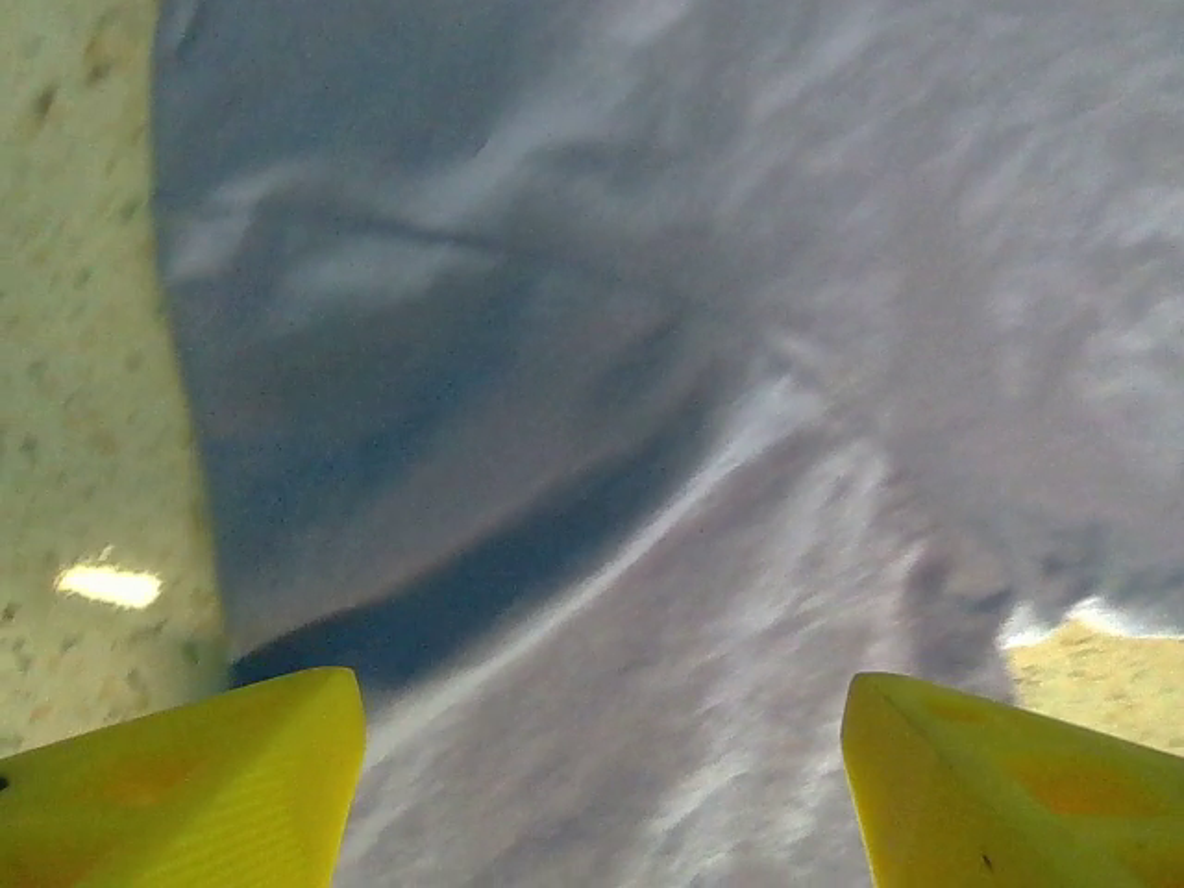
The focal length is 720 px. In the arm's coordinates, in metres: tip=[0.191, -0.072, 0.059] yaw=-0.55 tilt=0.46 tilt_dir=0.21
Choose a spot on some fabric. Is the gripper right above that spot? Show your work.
Fabric: at (672, 365)
Going straight down, the gripper lands at: (519, 583)
Gap right in the image ≈ 0.031 m
Gap up in the image ≈ 0.041 m
Image right, in the arm's axes = (cos(yaw), sin(yaw)) = (cos(-0.55), sin(-0.55)) = (0.853, -0.523)
Image up, in the arm's axes = (-sin(yaw), cos(yaw)) = (0.523, 0.853)
Move = gap right × image right + gap up × image up = 0.031 × (0.853, -0.523) + 0.041 × (0.523, 0.853) = (0.048, 0.019) m
Target = tip + move = (0.191, -0.072) + (0.048, 0.019) = (0.239, -0.053) m
Length of the move = √(0.048² + 0.019²) = 0.052 m
Lined up (within 0.02 m)? 0.052 ≥ 0.02, so no
